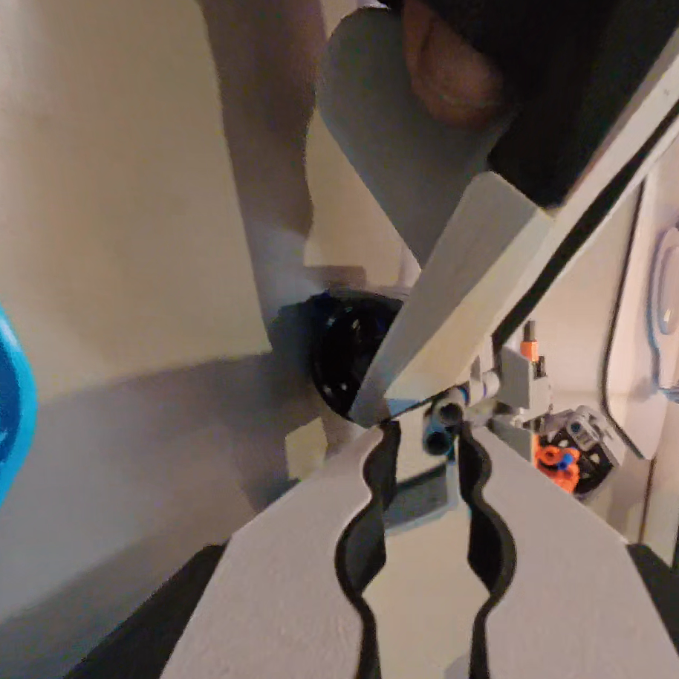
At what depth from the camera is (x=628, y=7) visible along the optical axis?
0.292 ft

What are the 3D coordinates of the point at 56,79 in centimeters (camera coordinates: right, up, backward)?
(-4.5, 3.9, -12.2)

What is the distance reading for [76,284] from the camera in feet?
0.396

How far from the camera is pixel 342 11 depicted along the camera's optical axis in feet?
0.580

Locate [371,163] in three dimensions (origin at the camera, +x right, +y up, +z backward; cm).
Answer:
(0.8, 3.2, -13.1)

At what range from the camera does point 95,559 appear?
118 mm

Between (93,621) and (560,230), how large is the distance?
117 mm

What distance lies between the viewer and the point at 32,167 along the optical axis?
0.117 metres

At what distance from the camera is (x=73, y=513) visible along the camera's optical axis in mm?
116

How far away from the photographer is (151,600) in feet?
0.266

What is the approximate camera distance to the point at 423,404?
14.0cm

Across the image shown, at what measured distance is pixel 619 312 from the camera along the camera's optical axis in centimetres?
35.7

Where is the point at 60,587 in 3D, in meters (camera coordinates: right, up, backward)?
(-0.052, -0.048, -0.113)
